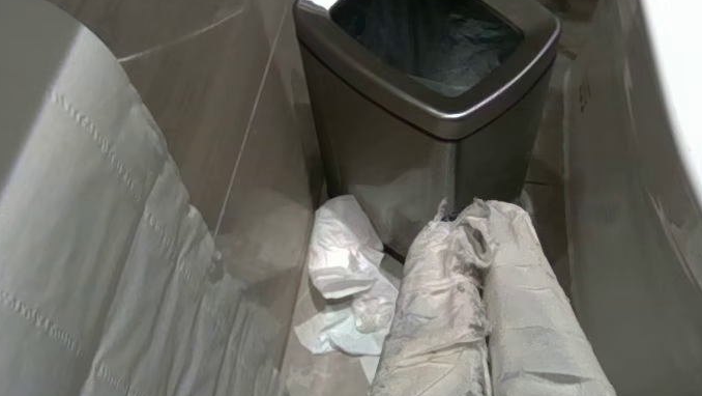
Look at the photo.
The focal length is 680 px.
1. Let me know the depth of point 438,203. Report lengths in millimetres.
Point 438,203 has a depth from the camera of 681 mm.
2. Point 293,368 farther than point 195,280 by (millimetres)?
Subtracting the depth of point 195,280 from that of point 293,368 gives 502 mm.
3. Which one is more distant from the lens: point 212,316 or point 35,147?
Given point 212,316 and point 35,147, the farther one from the lens is point 212,316.
4. Is point 54,369 located more distant from the camera compared to point 532,86?
No
